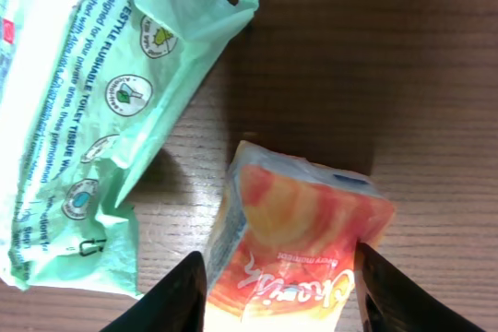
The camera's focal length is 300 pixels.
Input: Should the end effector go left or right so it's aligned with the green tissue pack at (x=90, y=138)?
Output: left
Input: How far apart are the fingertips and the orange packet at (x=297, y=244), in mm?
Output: 16
